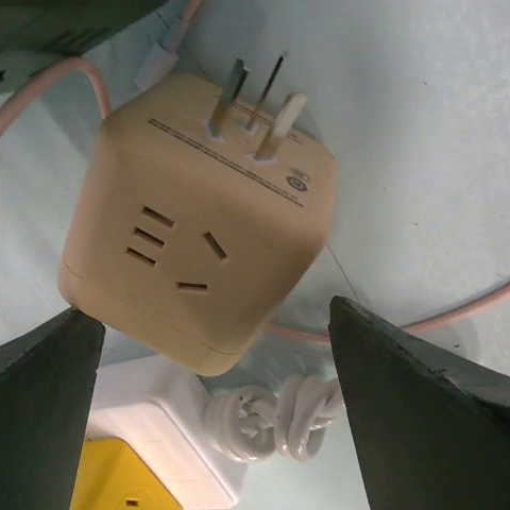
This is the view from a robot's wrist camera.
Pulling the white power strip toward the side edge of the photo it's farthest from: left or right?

Right

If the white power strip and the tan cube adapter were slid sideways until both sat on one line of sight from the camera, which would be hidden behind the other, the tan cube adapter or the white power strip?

The white power strip

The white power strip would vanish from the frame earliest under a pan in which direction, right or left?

Right

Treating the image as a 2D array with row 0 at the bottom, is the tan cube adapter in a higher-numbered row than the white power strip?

Yes

